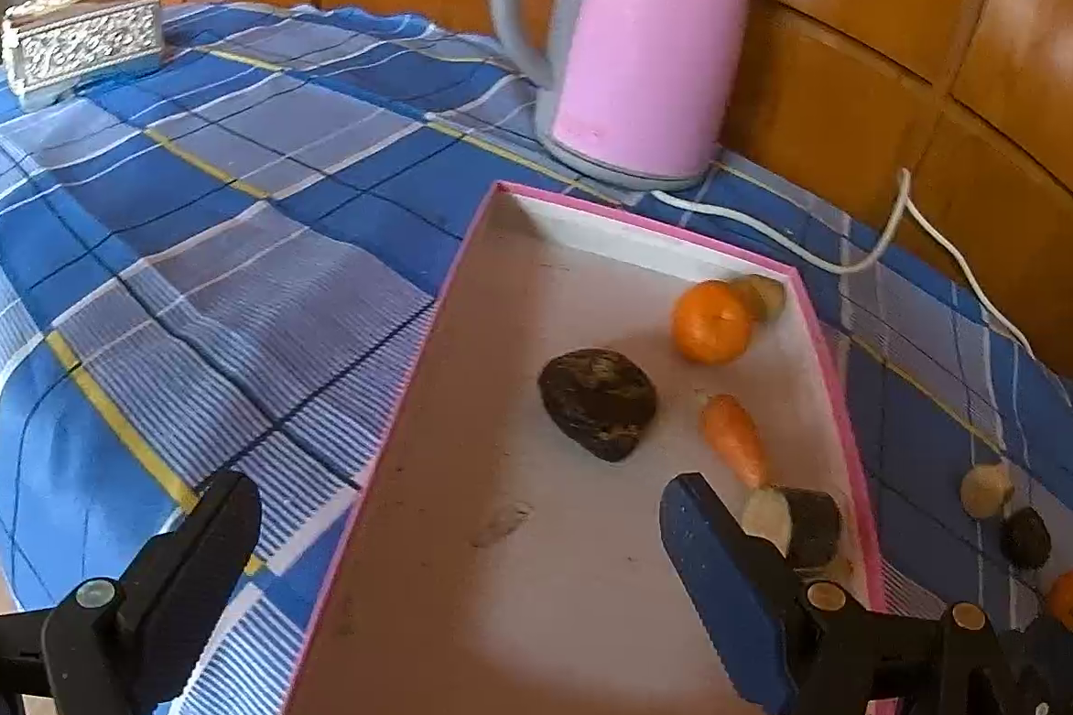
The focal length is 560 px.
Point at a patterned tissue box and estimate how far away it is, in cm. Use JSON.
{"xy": [84, 39], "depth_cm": 41.0}
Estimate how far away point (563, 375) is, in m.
0.214
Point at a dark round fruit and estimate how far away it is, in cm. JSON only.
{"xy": [597, 400], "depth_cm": 20.5}
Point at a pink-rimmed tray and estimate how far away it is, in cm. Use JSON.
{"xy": [417, 391], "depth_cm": 20.6}
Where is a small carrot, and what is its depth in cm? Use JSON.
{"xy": [733, 436], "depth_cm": 21.1}
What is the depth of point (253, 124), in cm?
40.4
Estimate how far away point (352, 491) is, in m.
0.192
